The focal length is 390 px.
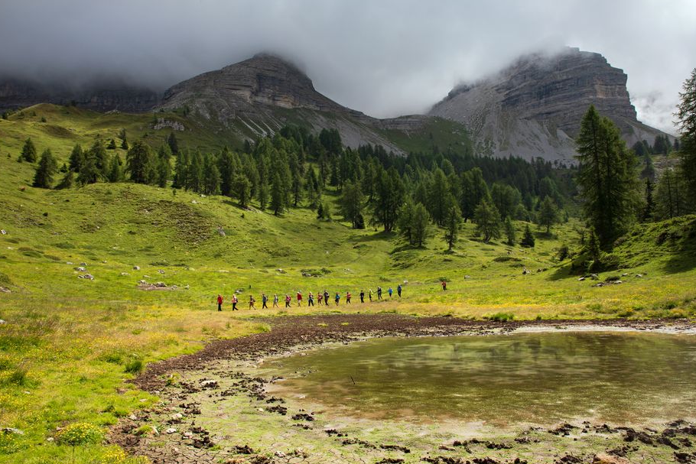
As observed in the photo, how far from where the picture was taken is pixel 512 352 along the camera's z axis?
22249 millimetres

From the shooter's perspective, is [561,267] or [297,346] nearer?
[297,346]

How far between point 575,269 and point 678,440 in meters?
51.3

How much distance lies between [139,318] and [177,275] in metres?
33.0

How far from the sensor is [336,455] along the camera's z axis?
9.65 m

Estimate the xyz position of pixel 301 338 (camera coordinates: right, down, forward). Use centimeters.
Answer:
(-376, 856, 3189)

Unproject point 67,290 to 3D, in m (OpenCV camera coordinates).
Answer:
(-33.43, 7.03, 46.38)

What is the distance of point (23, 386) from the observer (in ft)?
44.0

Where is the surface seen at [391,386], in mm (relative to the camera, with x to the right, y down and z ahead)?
(1731, 6142, 15863)

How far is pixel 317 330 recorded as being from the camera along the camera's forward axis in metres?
36.2

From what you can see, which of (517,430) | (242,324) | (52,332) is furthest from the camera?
(242,324)

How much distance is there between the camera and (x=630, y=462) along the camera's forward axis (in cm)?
855

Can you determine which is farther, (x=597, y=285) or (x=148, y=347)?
(x=597, y=285)

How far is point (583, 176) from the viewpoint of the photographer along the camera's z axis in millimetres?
60919

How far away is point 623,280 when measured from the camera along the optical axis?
44613 mm

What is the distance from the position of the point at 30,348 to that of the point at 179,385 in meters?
7.33

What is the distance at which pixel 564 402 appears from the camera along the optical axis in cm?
1270

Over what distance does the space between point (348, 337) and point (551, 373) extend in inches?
706

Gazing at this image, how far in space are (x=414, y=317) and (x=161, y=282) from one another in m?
39.4

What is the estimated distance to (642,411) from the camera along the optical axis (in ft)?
37.7

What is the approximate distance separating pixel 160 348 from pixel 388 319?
2490 centimetres

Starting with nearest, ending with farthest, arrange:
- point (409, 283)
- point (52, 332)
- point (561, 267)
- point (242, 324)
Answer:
point (52, 332)
point (242, 324)
point (561, 267)
point (409, 283)

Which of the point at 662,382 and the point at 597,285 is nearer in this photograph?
the point at 662,382
